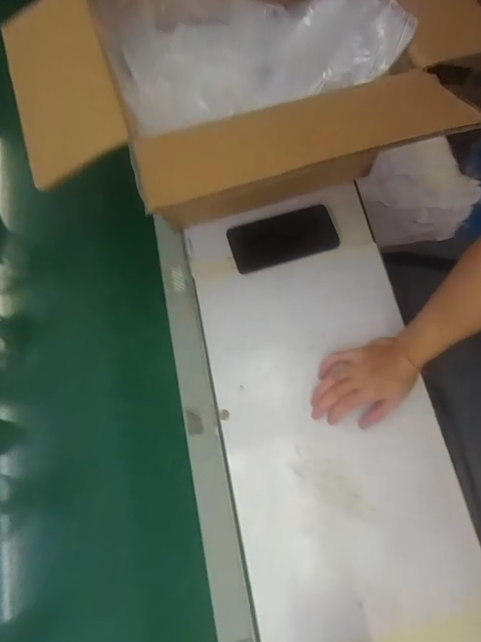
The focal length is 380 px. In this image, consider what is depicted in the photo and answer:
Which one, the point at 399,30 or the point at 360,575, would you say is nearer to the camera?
the point at 399,30

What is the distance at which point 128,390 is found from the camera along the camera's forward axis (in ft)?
2.721

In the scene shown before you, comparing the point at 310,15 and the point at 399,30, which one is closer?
the point at 399,30

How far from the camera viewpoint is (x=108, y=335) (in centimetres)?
82.3

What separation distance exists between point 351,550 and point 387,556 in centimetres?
4.9

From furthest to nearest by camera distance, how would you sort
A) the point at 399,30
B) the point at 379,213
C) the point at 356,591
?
1. the point at 379,213
2. the point at 356,591
3. the point at 399,30

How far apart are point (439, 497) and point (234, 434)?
0.969 feet

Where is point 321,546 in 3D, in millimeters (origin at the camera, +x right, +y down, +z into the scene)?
(106, 290, 490)

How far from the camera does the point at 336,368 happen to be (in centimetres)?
52.2

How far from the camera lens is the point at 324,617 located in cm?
46.1

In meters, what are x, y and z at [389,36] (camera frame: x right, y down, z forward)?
(0.176, -0.335, 0.425)

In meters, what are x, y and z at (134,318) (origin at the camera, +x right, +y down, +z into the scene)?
(-0.222, -0.007, 0.835)

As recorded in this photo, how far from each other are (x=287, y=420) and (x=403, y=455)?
171mm

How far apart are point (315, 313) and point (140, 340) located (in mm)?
431

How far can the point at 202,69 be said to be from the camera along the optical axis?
481 mm

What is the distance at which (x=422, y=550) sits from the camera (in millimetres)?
489

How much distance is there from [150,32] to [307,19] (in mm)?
214

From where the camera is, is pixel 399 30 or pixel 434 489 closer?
pixel 399 30

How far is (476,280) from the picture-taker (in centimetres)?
35.9

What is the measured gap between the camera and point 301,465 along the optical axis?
0.505m

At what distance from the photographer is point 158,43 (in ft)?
1.646

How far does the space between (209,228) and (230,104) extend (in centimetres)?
17.8

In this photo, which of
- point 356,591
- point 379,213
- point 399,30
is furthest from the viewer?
point 379,213
